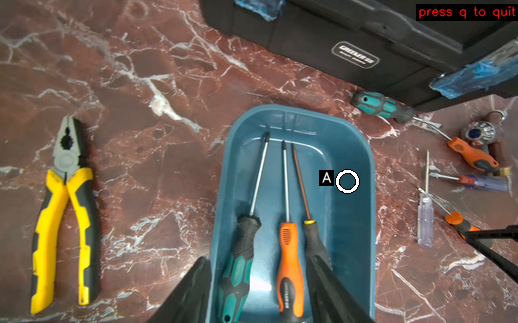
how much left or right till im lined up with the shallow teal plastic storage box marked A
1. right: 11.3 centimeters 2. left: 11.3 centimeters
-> 1.
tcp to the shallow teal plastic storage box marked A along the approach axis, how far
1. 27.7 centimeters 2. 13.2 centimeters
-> 2.
